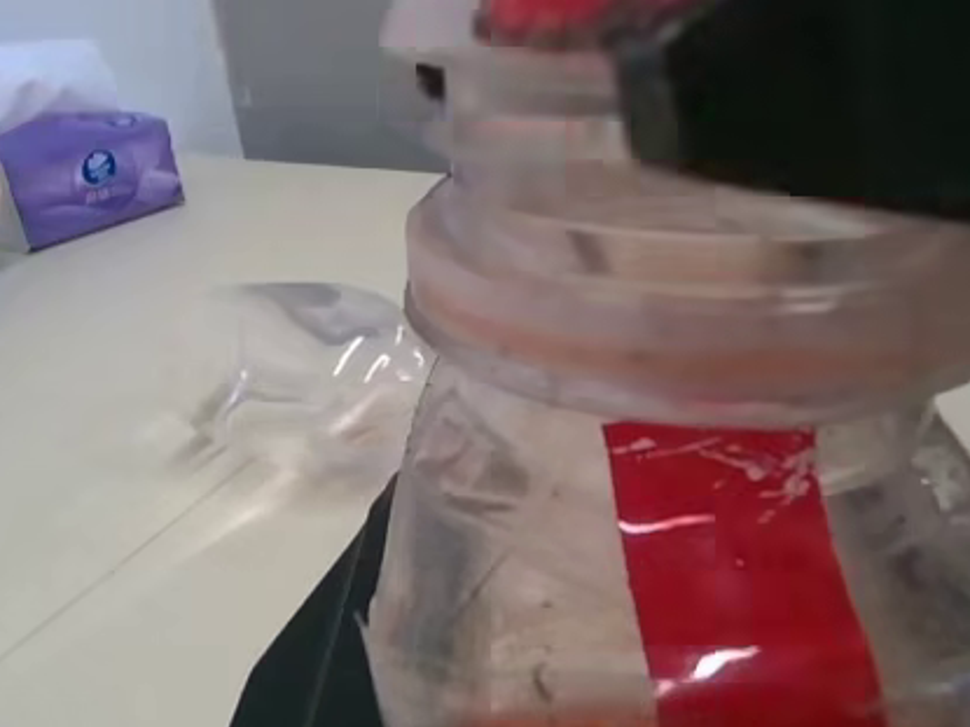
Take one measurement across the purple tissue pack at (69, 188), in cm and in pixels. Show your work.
Physical size ≈ 8.4 cm
Endpoints: (47, 115), (84, 235)
Apparent size = √((84 - 47)² + (235 - 115)²) = 126 px
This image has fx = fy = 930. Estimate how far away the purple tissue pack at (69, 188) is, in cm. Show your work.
Depth = focal length · physical size / apparent size = 930 · 8.4 / 126 = 62.0 cm
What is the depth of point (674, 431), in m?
0.061
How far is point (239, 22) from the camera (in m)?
0.828
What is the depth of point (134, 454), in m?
0.359
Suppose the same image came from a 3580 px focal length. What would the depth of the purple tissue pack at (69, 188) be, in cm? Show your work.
Depth = focal length · physical size / apparent size = 3580 · 8.4 / 126 = 238.7 cm
